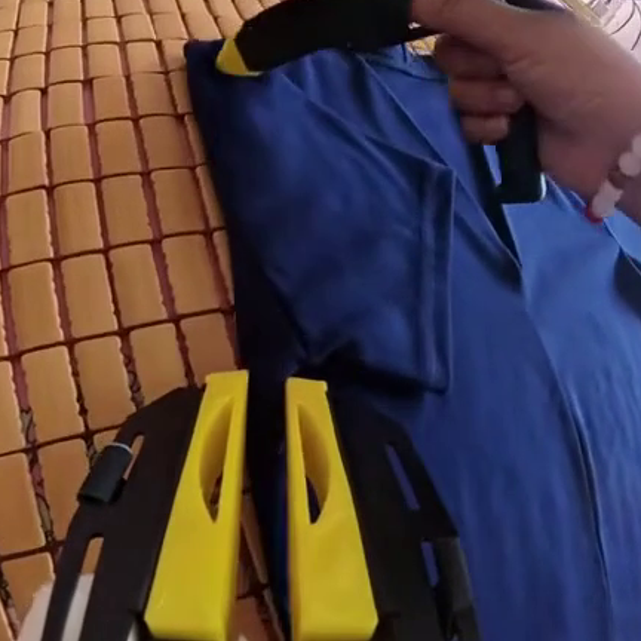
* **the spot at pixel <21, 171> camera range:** 162 mm
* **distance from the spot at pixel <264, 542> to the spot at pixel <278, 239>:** 134 mm
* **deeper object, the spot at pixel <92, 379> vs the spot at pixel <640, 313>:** the spot at pixel <640, 313>
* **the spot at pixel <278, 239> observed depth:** 196 mm
